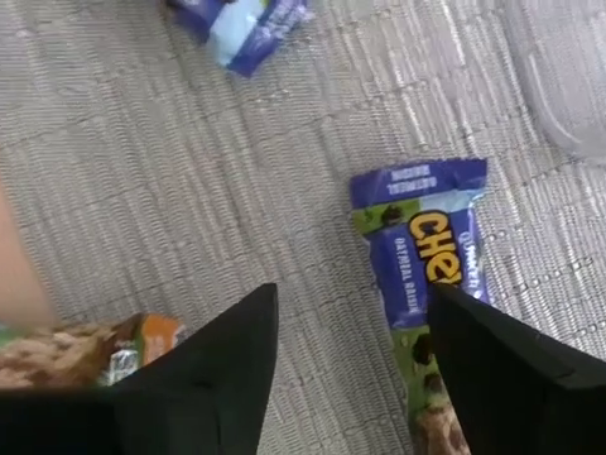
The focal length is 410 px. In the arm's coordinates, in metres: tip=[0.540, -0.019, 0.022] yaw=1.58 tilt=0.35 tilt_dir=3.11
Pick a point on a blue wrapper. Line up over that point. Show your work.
Blue wrapper: pixel (241, 23)
Where the gripper would land: (346, 283)
Gap right in the picture ≈ -0.032 m
Gap up in the picture ≈ 0.080 m
Picture right, in the arm's axes = (cos(yaw), sin(yaw)) = (cos(1.58), sin(1.58)) = (-0.009, 1.000)
Picture up, in the arm's axes = (-sin(yaw), cos(yaw)) = (-1.000, -0.009)
Move = gap right × picture right + gap up × picture up = -0.032 × (-0.009, 1.000) + 0.080 × (-1.000, -0.009) = (-0.080, -0.033) m
Goal = tip + move = (0.540, -0.019) + (-0.080, -0.033) = (0.460, -0.052) m
Distance to move = √((-0.080)² + (-0.033)²) = 0.087 m
Lined up before the move (within 0.02 m)? 0.087 ≥ 0.02, so no
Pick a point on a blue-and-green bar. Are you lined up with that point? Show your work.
Blue-and-green bar: pixel (423, 253)
Where the gripper would land: (346, 283)
Gap right in the picture ≈ 0.022 m
Gap up in the picture ≈ 0.012 m
Picture right, in the arm's axes = (cos(yaw), sin(yaw)) = (cos(1.58), sin(1.58)) = (-0.009, 1.000)
Picture up, in the arm's axes = (-sin(yaw), cos(yaw)) = (-1.000, -0.009)
Move = gap right × picture right + gap up × picture up = 0.022 × (-0.009, 1.000) + 0.012 × (-1.000, -0.009) = (-0.012, 0.022) m
Goal = tip + move = (0.540, -0.019) + (-0.012, 0.022) = (0.528, 0.003) m
Distance to move = √((-0.012)² + 0.022²) = 0.025 m
Lined up (within 0.02 m)? 0.025 ≥ 0.02, so no
